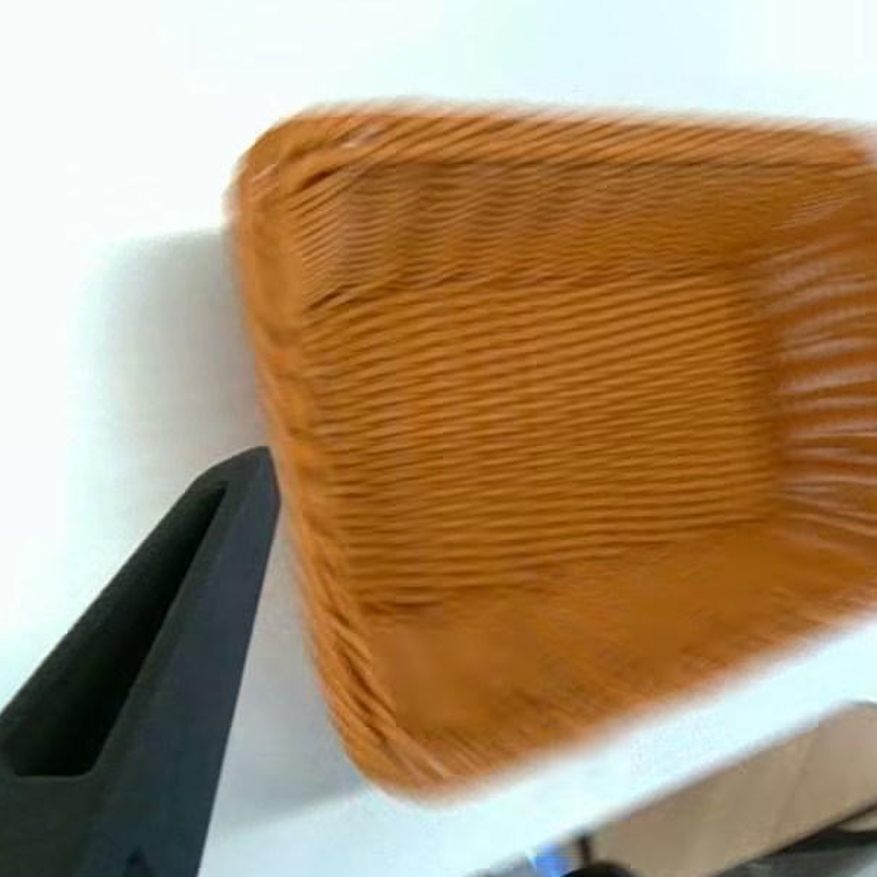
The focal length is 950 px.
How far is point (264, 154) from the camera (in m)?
0.262
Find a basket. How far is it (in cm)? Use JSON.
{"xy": [582, 418], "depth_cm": 41.2}
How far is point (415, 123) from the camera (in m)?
0.285
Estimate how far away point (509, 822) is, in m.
0.396
